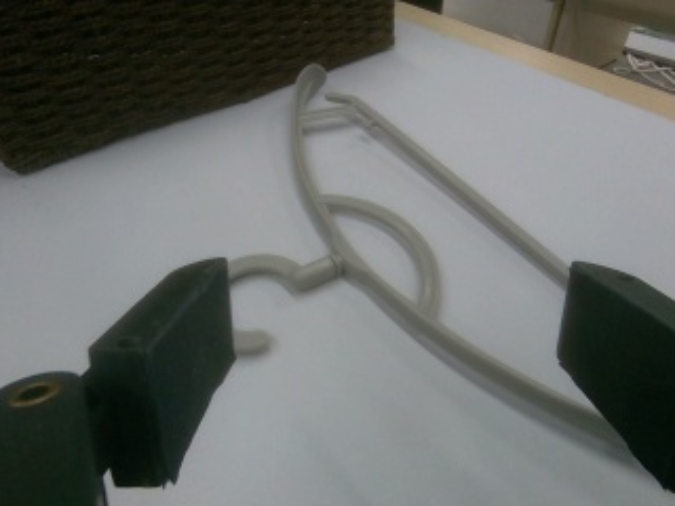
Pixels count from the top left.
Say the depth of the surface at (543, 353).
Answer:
22.1cm
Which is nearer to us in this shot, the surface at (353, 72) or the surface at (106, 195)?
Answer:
The surface at (106, 195)
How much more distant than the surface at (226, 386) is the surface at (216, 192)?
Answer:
10.7cm
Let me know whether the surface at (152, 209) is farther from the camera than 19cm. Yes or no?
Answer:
Yes
